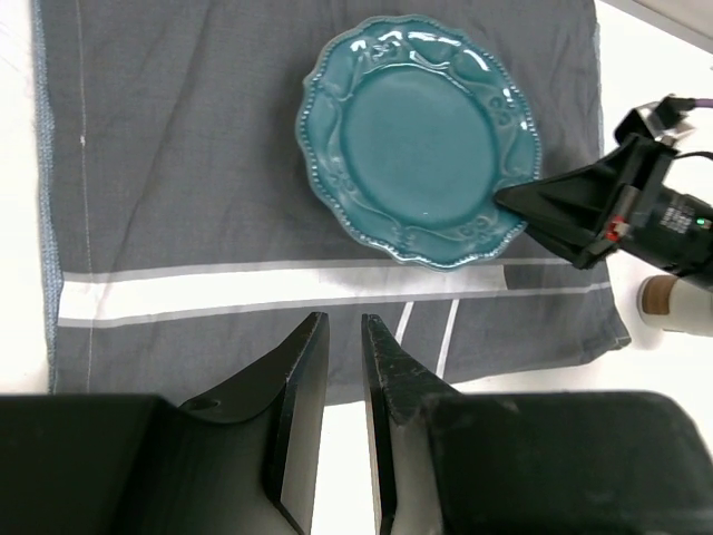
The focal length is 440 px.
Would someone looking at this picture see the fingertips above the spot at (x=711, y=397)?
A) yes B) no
A) yes
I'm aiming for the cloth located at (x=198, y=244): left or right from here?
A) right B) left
B) left
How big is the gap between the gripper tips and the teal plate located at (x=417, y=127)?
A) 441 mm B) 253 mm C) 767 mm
B) 253 mm
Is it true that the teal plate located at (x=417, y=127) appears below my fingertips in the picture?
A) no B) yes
A) no
